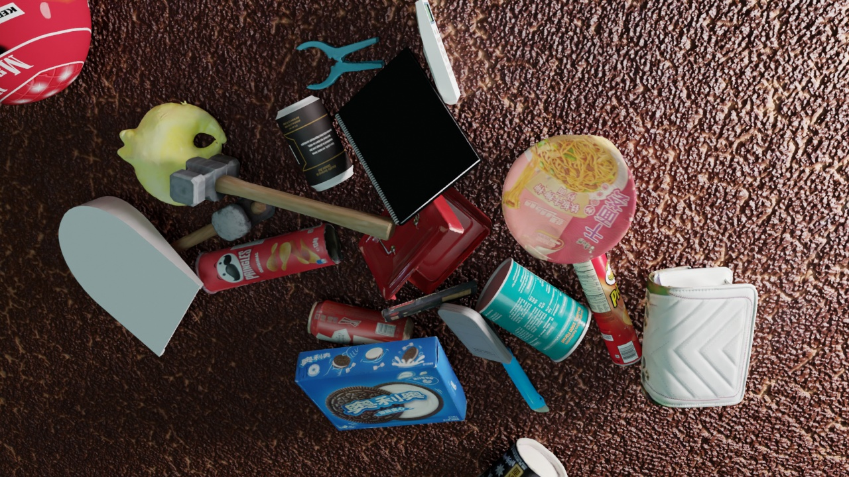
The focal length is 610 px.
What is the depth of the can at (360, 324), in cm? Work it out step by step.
Edge pixels: (308, 316), (411, 338)
Real size ≈ 17.4 cm
Size in pixels = sqrt((411 - 308)^2 + (338 - 316)^2) = 105 px
Depth = focal length * real size / size in pixels = 610 * 17.4 / 105 = 101.1 cm
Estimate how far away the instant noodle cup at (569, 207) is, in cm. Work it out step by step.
Edge pixels: (502, 199), (635, 199)
Real size ≈ 18.9 cm
Size in pixels = 635 - 502 = 133 px
Depth = focal length * real size / size in pixels = 610 * 18.9 / 133 = 86.7 cm
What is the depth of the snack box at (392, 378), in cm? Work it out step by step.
Edge pixels: (301, 389), (457, 377)
Real size ≈ 26.1 cm
Size in pixels = sqrt((457 - 301)^2 + (389 - 377)^2) = 156 px
Depth = focal length * real size / size in pixels = 610 * 26.1 / 156 = 102.1 cm
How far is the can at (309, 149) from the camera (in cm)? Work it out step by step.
Edge pixels: (295, 103), (336, 185)
Real size ≈ 13.7 cm
Size in pixels = sqrt((336 - 295)^2 + (185 - 103)^2) = 92 px
Depth = focal length * real size / size in pixels = 610 * 13.7 / 92 = 90.8 cm
